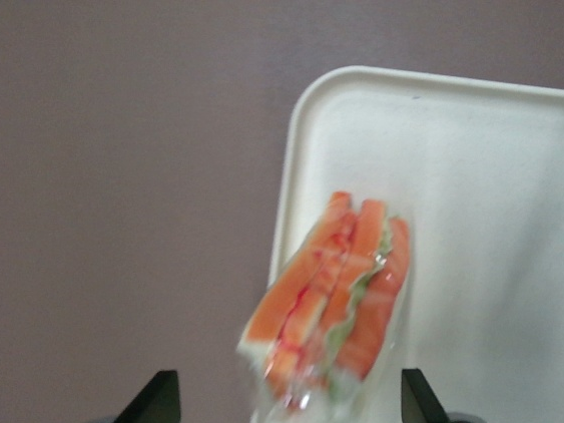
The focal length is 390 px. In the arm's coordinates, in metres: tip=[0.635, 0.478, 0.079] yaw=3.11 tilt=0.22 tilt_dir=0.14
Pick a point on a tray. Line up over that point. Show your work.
Tray: at (510, 177)
Spot straight below the gripper: (293, 373)
Error right in the picture ≈ 0.097 m
Error up in the picture ≈ 0.074 m
Picture right, in the arm's axes = (cos(yaw), sin(yaw)) = (cos(3.11), sin(3.11)) = (-1.000, 0.032)
Picture up, in the arm's axes = (-sin(yaw), cos(yaw)) = (-0.032, -1.000)
Move = error right × picture right + error up × picture up = 0.097 × (-1.000, 0.032) + 0.074 × (-0.032, -1.000) = (-0.099, -0.071) m
New position = tip + move = (0.635, 0.478) + (-0.099, -0.071) = (0.536, 0.407) m
Length of the move = √((-0.099)² + (-0.071)²) = 0.122 m
Lined up to begin with (within 0.02 m)? 0.122 ≥ 0.02, so no
